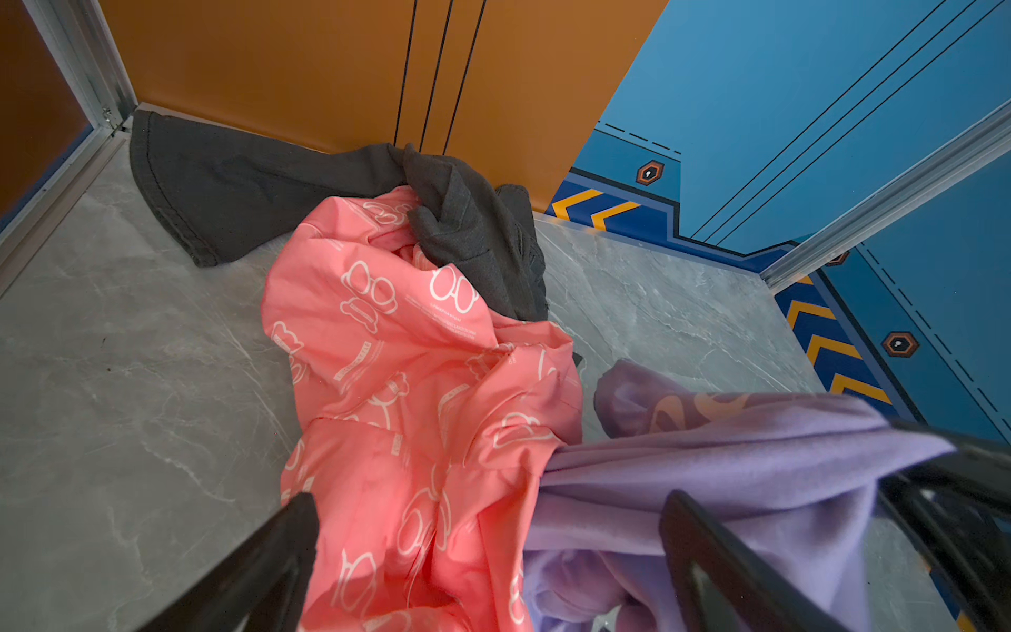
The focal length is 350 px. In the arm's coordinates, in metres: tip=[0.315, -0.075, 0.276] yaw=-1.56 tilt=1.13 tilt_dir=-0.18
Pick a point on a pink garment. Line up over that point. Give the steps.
Pink garment: pixel (383, 356)
Going straight down, the gripper lands at: (404, 551)
Gap right in the image ≈ -0.029 m
Gap up in the image ≈ 0.106 m
Image right, in the arm's axes = (cos(yaw), sin(yaw)) = (cos(-1.56), sin(-1.56)) = (0.011, -1.000)
Image up, in the arm's axes = (-sin(yaw), cos(yaw)) = (1.000, 0.011)
Move = gap right × image right + gap up × image up = -0.029 × (0.011, -1.000) + 0.106 × (1.000, 0.011) = (0.106, 0.030) m
Goal = tip + move = (0.315, -0.075) + (0.106, 0.030) = (0.421, -0.045) m
Length of the move = √(0.106² + 0.030²) = 0.110 m
Lined up before moving (within 0.02 m)? 0.110 ≥ 0.02, so no
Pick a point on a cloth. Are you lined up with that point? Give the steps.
Cloth: pixel (739, 470)
Going straight down, the gripper lands at: (404, 551)
Gap right in the image ≈ 0.085 m
Gap up in the image ≈ 0.014 m
Image right, in the arm's axes = (cos(yaw), sin(yaw)) = (cos(-1.56), sin(-1.56)) = (0.011, -1.000)
Image up, in the arm's axes = (-sin(yaw), cos(yaw)) = (1.000, 0.011)
Move = gap right × image right + gap up × image up = 0.085 × (0.011, -1.000) + 0.014 × (1.000, 0.011) = (0.015, -0.085) m
Goal = tip + move = (0.315, -0.075) + (0.015, -0.085) = (0.330, -0.160) m
Length of the move = √(0.015² + (-0.085)²) = 0.086 m
Lined up (within 0.02 m)? 0.086 ≥ 0.02, so no
